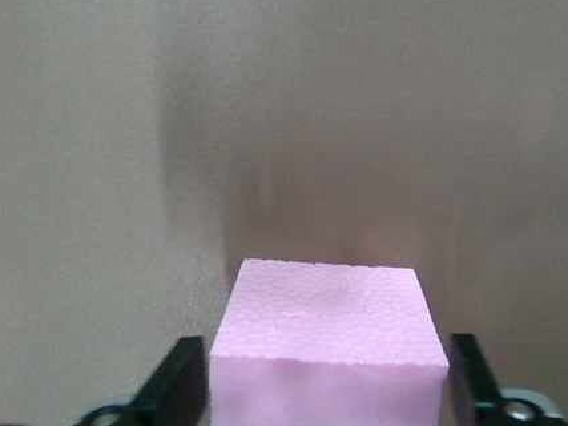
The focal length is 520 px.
**Question:** Give me the fingertip distance to the pink block at 329,365.
**Answer:** It measures 1.9 in.

